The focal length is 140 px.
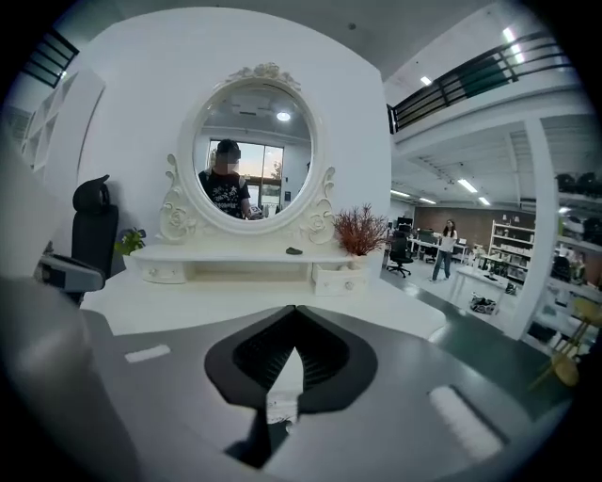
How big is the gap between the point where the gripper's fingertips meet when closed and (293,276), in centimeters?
38.7

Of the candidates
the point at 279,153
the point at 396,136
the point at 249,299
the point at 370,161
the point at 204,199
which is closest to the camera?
the point at 249,299

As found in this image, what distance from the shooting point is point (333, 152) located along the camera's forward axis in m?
0.509

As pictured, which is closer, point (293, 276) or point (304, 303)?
point (304, 303)

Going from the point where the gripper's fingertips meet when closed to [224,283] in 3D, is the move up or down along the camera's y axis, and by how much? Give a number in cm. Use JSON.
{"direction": "down", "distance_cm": 8.4}

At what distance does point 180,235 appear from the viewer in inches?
15.73

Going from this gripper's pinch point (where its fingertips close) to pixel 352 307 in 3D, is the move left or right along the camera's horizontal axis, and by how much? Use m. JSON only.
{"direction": "right", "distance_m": 0.138}

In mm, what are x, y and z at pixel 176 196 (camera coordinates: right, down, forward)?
(-414, -138, 377)

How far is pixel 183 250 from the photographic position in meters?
0.364

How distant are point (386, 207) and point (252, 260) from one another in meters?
0.660

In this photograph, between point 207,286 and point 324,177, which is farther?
point 324,177

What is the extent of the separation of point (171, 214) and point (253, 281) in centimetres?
36.1

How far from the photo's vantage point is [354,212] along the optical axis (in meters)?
0.576

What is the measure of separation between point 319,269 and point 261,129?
21.20 inches

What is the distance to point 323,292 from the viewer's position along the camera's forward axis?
37.5 cm

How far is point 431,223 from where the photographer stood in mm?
3658

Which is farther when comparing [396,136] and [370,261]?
[396,136]

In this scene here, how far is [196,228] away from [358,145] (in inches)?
28.80

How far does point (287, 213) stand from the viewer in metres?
0.487

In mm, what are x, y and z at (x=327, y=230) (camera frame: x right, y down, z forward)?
(106, -29, 543)

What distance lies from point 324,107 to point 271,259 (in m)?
0.637

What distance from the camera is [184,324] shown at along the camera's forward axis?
0.682 feet

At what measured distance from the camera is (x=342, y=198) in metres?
0.550

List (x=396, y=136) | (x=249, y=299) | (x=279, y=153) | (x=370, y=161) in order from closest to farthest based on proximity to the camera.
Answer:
(x=249, y=299) < (x=279, y=153) < (x=370, y=161) < (x=396, y=136)

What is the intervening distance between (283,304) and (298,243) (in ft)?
0.814

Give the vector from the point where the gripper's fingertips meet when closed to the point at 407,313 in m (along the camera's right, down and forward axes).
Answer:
(0.283, 0.141, 0.183)

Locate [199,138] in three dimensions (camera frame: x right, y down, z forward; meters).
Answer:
(-0.359, -0.354, 0.385)
